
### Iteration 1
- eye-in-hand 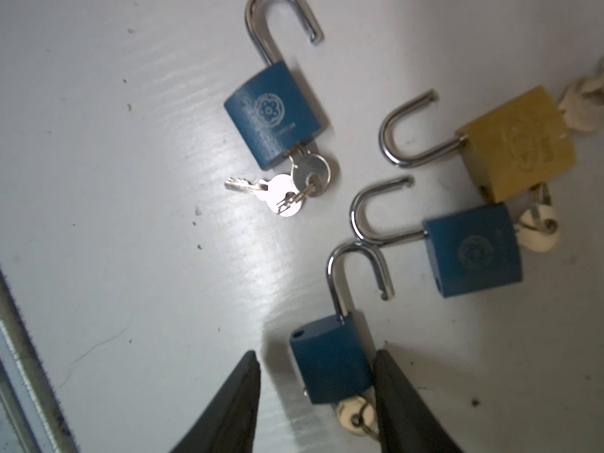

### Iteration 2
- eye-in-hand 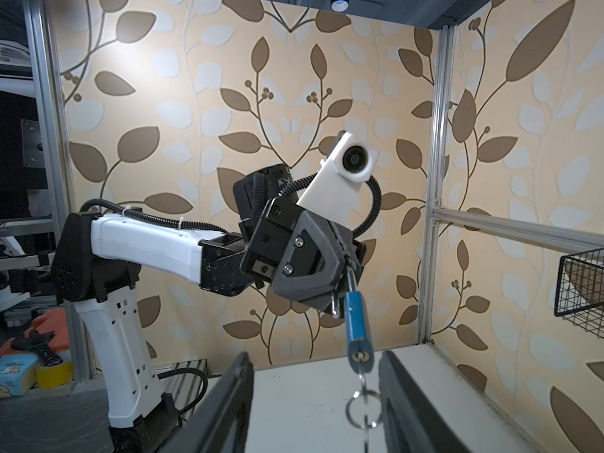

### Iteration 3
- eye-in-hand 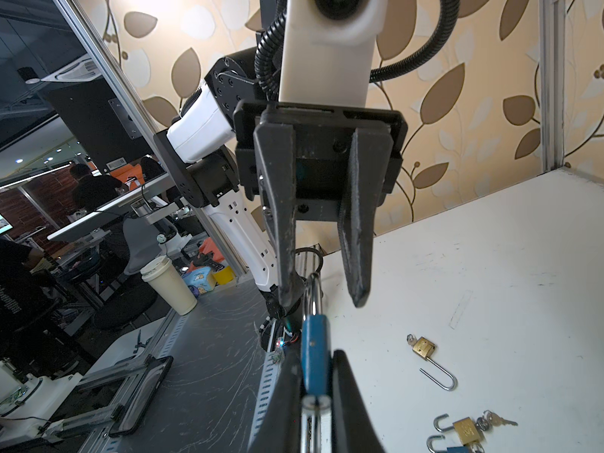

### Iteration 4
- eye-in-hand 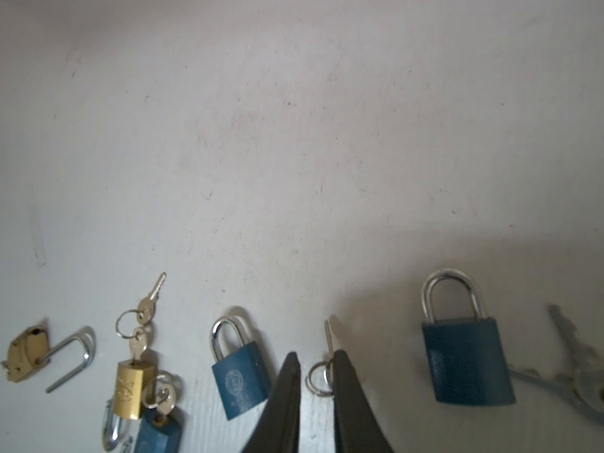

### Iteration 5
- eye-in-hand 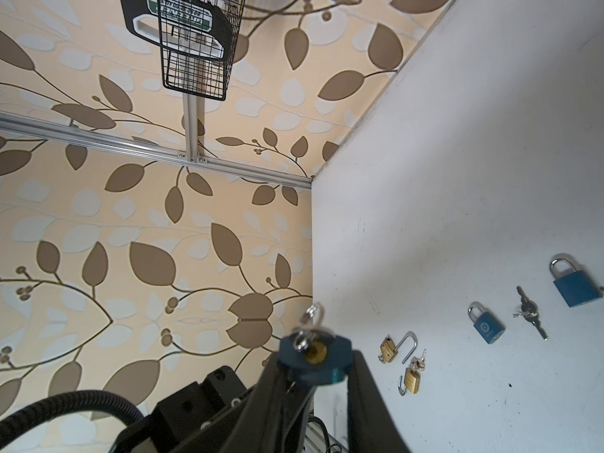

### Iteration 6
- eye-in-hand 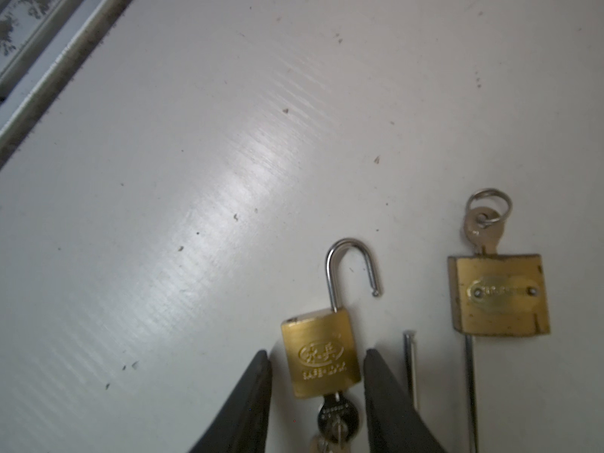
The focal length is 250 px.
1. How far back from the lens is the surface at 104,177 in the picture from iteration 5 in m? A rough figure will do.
0.79 m.
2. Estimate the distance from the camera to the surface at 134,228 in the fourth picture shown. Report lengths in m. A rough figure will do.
0.19 m.
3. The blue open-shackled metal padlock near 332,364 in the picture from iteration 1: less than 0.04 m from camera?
No.
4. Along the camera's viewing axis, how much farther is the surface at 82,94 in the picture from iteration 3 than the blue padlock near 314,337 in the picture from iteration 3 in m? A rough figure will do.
0.66 m.
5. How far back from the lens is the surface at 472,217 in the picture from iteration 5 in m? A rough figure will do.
0.33 m.
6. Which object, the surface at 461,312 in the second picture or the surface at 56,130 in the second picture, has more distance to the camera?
The surface at 461,312 in the second picture.
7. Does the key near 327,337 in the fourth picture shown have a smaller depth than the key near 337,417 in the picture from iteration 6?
No.
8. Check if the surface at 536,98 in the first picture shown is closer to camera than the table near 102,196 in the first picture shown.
Yes.
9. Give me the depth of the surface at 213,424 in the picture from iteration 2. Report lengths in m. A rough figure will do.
0.07 m.
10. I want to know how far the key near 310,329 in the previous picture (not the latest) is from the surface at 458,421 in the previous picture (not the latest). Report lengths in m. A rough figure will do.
0.36 m.
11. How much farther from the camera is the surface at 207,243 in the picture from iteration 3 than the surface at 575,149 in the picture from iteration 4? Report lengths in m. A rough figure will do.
1.10 m.
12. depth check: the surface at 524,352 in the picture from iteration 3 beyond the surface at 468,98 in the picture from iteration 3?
No.
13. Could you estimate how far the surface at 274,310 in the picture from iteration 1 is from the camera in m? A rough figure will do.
0.10 m.
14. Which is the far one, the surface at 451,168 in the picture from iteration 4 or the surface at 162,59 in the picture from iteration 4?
The surface at 162,59 in the picture from iteration 4.
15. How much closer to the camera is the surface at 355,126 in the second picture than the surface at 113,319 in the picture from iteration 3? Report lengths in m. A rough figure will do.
0.74 m.
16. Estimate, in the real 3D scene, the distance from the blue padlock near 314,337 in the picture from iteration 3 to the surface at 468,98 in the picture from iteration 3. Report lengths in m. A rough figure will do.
0.80 m.
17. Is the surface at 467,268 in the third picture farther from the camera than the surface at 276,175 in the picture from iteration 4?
Yes.
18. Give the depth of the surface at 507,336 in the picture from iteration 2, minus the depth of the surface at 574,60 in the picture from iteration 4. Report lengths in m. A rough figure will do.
0.50 m.
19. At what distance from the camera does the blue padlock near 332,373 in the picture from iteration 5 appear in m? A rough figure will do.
0.08 m.
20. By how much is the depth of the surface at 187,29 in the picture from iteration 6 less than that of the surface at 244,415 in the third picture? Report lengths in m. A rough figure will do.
0.38 m.
